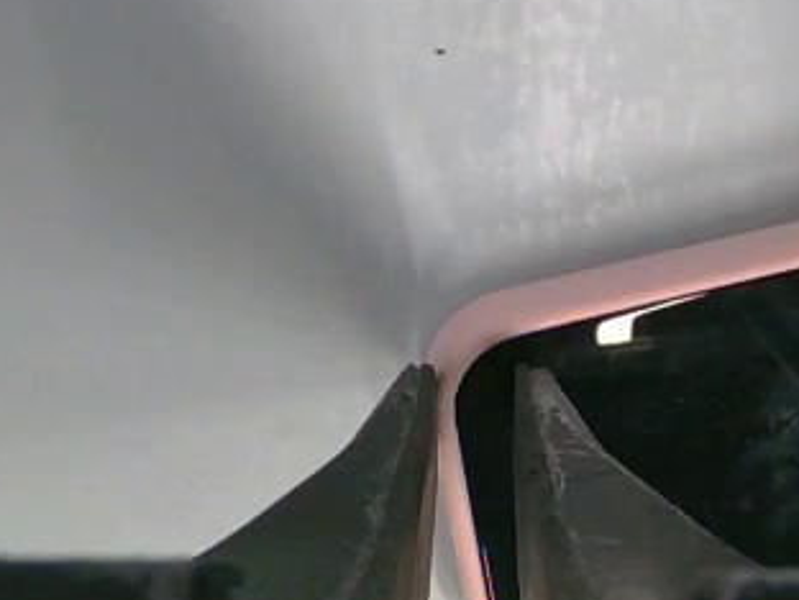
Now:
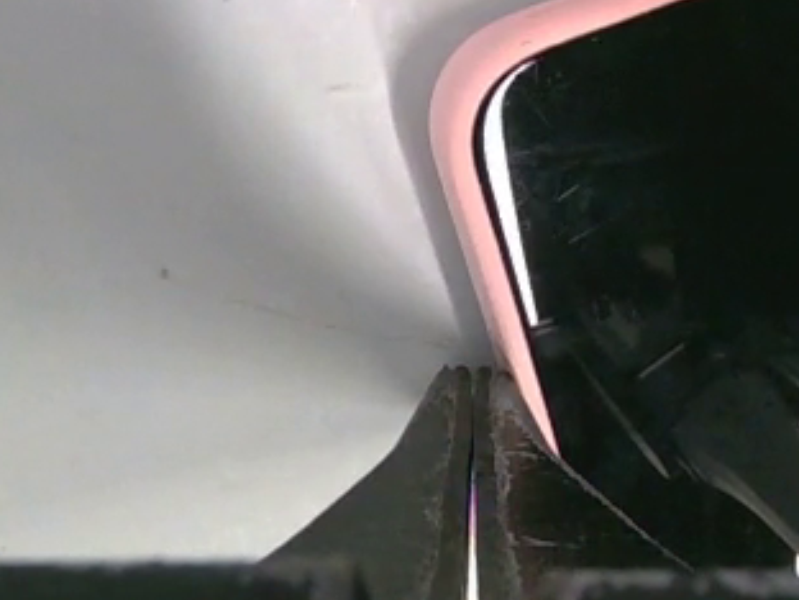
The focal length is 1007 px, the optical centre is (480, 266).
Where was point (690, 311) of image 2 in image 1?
moved
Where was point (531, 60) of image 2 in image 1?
moved
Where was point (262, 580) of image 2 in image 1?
on the gripper
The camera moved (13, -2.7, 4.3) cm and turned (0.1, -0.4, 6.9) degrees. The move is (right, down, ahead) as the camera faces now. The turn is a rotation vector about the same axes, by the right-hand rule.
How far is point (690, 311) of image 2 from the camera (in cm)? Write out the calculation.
Same point in image 1: it moved, so can't triangulate
Depth by eye ≈ 14.0 cm
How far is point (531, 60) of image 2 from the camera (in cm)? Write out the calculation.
Same point in image 1: it moved, so can't triangulate
Depth by eye ≈ 12.1 cm
